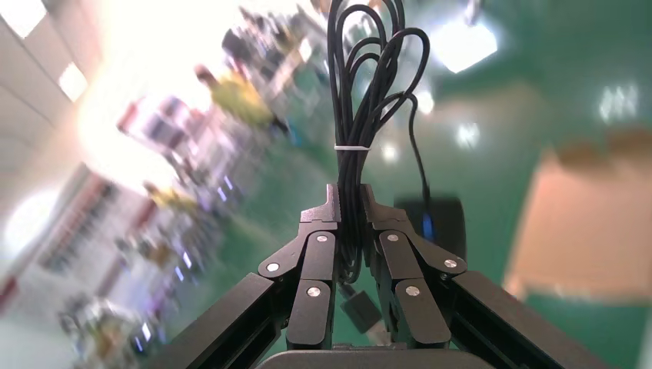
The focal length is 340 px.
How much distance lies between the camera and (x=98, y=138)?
393.4 centimetres

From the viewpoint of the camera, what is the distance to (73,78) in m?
3.838

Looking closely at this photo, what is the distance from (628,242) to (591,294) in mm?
84

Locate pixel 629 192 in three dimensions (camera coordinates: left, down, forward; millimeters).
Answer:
(-424, 6, 465)

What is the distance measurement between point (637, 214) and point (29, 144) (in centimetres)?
515.3

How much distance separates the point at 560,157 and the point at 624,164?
98mm

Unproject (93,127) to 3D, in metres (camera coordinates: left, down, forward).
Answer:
(2.758, -0.726, 3.918)

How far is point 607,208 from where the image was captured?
0.480 m

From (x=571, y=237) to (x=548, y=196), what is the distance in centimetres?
8.8

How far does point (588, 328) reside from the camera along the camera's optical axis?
441 mm

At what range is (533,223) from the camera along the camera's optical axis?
57.1 centimetres

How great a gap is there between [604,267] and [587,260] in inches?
0.91

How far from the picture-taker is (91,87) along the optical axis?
12.730 feet

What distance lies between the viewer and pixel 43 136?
384.6cm

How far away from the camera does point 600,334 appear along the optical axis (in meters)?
0.428

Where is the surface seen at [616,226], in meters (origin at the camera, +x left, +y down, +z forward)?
(-0.404, 0.053, 0.463)

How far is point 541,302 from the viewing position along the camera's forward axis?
1.645ft
